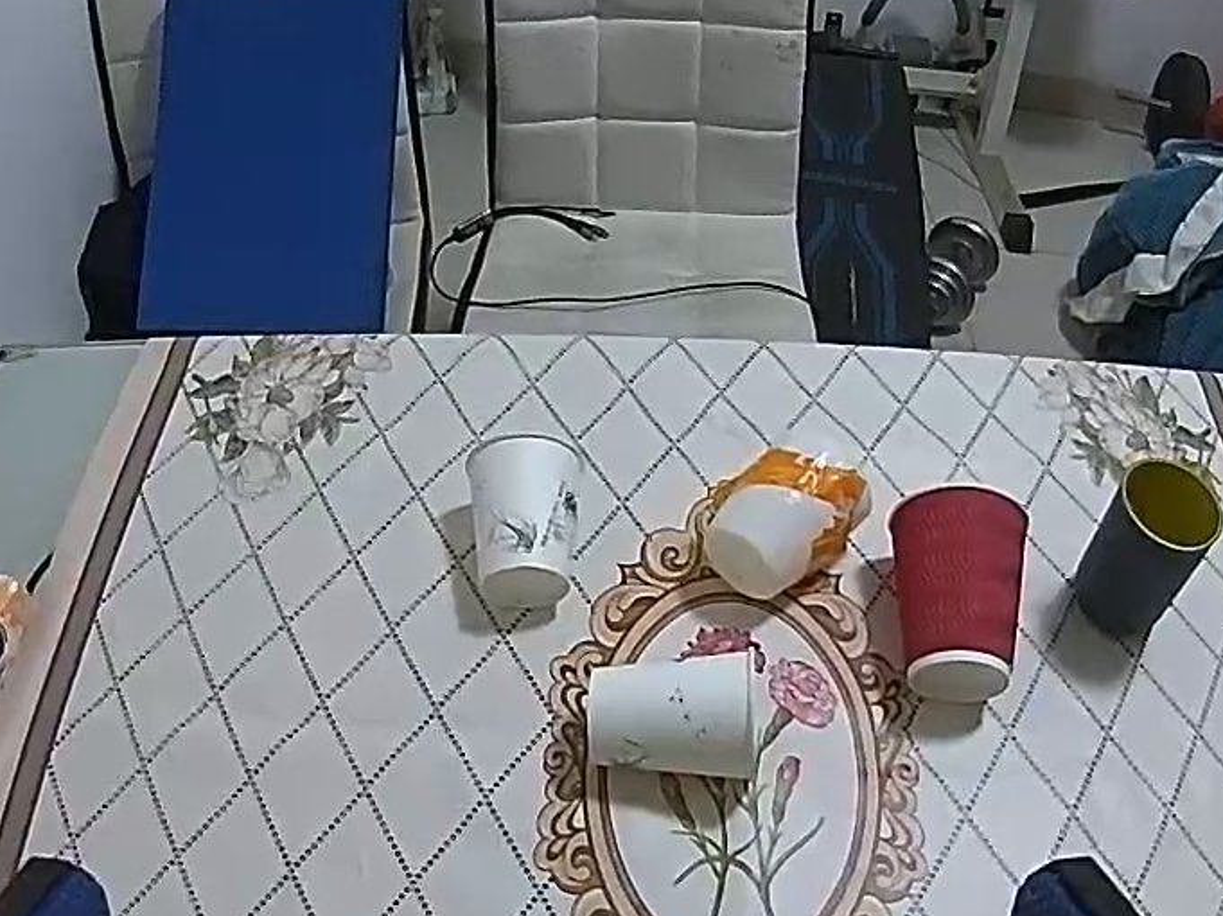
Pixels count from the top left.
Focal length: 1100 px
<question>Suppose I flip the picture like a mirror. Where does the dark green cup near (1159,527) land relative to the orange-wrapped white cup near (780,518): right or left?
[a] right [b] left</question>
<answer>b</answer>
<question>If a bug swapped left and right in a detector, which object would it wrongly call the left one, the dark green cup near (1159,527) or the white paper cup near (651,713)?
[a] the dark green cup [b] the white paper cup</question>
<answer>a</answer>
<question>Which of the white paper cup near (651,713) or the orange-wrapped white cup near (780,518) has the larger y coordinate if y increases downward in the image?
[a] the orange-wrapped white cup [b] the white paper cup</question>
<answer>b</answer>
